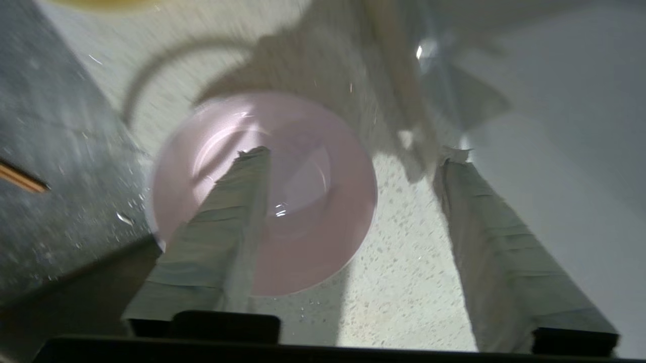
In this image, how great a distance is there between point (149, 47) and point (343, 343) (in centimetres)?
27.3

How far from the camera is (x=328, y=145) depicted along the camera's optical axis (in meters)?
0.225

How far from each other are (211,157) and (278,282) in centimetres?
9.9

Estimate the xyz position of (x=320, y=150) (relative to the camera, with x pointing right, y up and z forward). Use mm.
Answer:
(-3, 22, 227)

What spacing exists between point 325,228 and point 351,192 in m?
0.032

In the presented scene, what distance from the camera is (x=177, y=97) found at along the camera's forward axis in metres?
0.210

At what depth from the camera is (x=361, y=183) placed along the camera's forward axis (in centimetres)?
22.2

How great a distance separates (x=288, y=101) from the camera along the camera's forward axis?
0.218m

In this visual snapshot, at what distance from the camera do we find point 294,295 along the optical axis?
0.892ft

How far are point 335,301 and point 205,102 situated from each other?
0.626ft

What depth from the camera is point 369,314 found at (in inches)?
11.38

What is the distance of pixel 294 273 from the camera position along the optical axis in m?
0.226

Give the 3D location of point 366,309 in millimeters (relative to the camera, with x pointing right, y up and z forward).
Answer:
(37, -112, 287)

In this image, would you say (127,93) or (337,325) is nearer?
(127,93)

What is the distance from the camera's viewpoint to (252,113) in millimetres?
221
